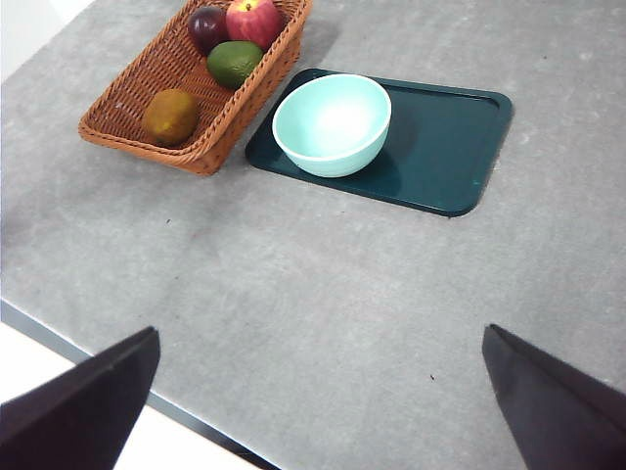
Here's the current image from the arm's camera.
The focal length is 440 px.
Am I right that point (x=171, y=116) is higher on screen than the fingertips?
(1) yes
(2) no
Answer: (1) yes
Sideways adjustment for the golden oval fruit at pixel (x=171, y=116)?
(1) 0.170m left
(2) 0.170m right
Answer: (1) 0.170m left
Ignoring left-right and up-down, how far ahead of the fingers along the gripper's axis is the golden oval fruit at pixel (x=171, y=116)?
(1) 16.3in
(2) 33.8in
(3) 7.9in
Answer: (1) 16.3in
